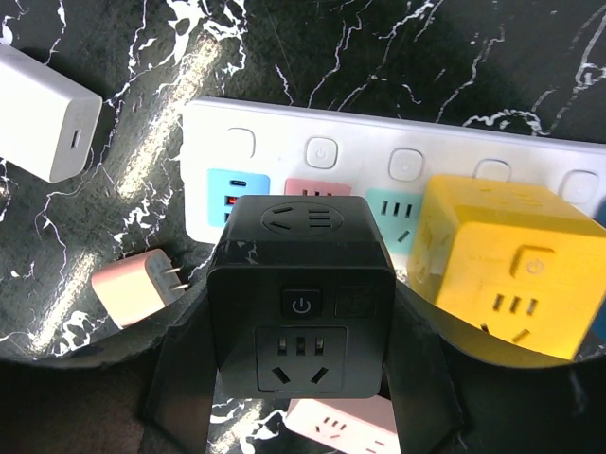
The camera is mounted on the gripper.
Which of the white power strip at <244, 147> or the yellow cube at <507, 257> sits with a smaller gap to the image's upper border? Answer: The white power strip
Passing an item from the spot of the white power strip to the spot of the yellow cube at <507, 257>, which image direction does it move: right or left? Answer: Right
Want the white charger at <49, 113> closer to the image centre? Push it from which side, left or right? Answer: Left
Sweeping the yellow cube at <507, 257> away from the white power strip means moving it which way in the image, right or left? Answer: Right
Suppose someone mistakenly exchanged the positions of the black cube adapter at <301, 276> and the white charger. Would the black cube adapter end up on the left or right of the white charger from this camera's view? Answer: Left
